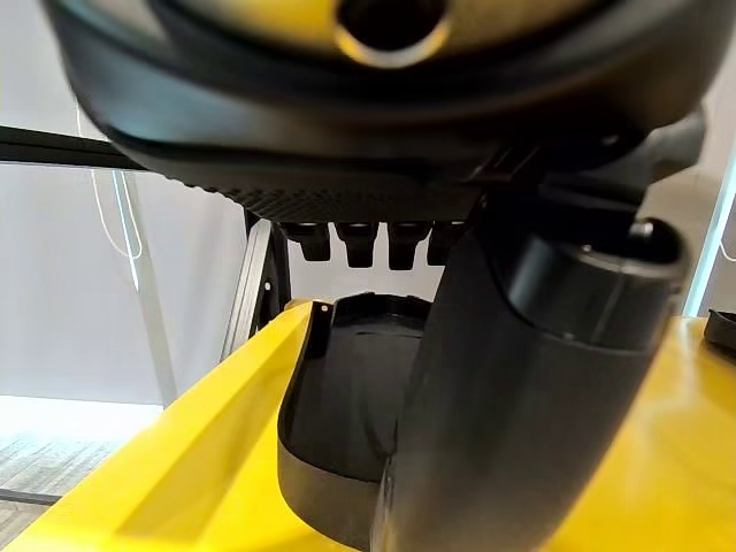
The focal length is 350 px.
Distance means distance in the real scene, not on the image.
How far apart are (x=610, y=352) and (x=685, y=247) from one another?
0.070 ft

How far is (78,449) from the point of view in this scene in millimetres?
913

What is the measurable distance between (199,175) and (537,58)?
0.059 metres

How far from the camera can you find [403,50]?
0.151 feet

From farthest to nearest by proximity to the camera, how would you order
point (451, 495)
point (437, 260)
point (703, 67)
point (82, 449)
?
point (82, 449), point (437, 260), point (451, 495), point (703, 67)

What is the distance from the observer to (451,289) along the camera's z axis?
0.063 metres

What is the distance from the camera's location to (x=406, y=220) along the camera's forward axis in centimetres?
8.9

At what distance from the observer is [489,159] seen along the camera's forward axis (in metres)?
0.058

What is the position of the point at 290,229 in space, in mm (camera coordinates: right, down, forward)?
(-33, -21, 121)

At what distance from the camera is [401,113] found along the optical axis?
51 millimetres

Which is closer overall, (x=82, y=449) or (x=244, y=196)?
(x=244, y=196)

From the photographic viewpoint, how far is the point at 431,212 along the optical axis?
82 millimetres

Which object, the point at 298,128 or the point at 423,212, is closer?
the point at 298,128

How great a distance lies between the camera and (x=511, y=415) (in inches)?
2.27

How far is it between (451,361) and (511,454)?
18 mm

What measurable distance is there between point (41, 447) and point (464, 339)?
4.325 feet

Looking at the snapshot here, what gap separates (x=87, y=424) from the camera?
99.3cm

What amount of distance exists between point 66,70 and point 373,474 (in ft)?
0.444

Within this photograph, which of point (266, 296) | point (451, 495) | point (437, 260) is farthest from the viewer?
point (266, 296)

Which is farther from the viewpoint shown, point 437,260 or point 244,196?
point 437,260

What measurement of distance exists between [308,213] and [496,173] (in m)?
0.047

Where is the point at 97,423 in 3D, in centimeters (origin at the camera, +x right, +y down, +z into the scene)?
(-82.3, 38.3, 99.9)

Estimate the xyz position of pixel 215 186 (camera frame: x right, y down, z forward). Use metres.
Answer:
(-0.035, -0.022, 0.073)
